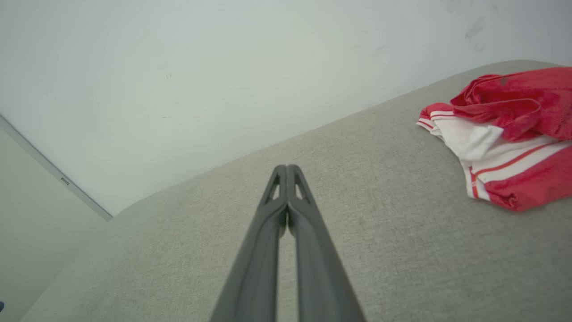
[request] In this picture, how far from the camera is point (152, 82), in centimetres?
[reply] about 63.8 cm
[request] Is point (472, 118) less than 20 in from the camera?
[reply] yes
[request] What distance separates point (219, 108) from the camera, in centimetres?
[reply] about 65.5 cm
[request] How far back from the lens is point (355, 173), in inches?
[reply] about 11.1 in
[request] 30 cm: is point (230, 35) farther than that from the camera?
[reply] yes
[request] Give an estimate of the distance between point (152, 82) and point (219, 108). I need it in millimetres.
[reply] about 210 mm
